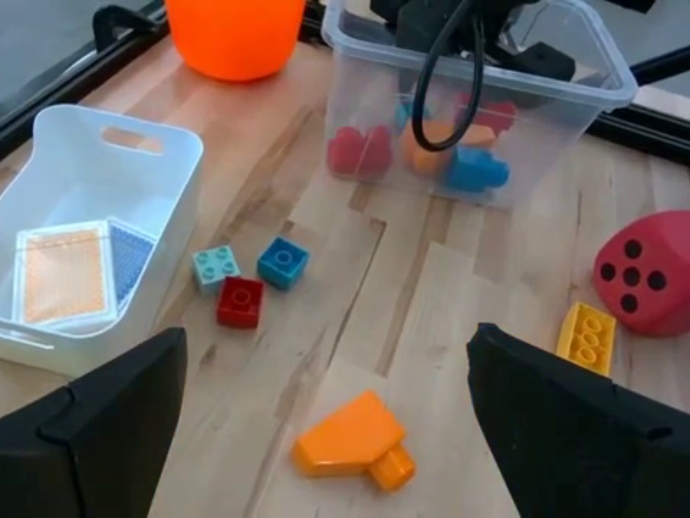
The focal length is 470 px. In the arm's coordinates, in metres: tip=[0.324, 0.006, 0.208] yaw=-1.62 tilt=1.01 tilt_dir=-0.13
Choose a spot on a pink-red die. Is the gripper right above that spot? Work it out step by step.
Pink-red die: at (667, 264)
Going straight down, the gripper lands at: (258, 516)
Offset right in the image ≈ 0.315 m
Offset up in the image ≈ 0.170 m
Image right, in the arm's axes = (cos(yaw), sin(yaw)) = (cos(-1.62), sin(-1.62)) = (-0.049, -0.999)
Image up, in the arm's axes = (-sin(yaw), cos(yaw)) = (0.999, -0.049)
Move = offset right · image right + offset up · image up = 0.315 · (-0.049, -0.999) + 0.170 · (0.999, -0.049) = (0.154, -0.323) m
Goal = tip + move = (0.324, 0.006) + (0.154, -0.323) = (0.478, -0.317) m
Distance to move = √(0.154² + (-0.323)²) = 0.358 m
Lined up (within 0.02 m)? 0.358 ≥ 0.02, so no
